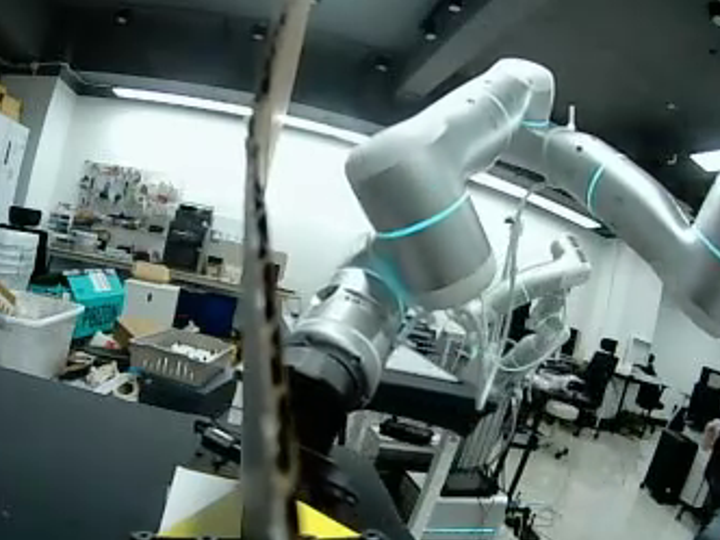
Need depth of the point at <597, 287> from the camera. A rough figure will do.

Maybe 6.1 m.

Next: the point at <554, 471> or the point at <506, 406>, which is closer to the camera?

The closer one is the point at <506, 406>.

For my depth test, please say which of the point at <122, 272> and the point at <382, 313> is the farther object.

The point at <122, 272> is further.

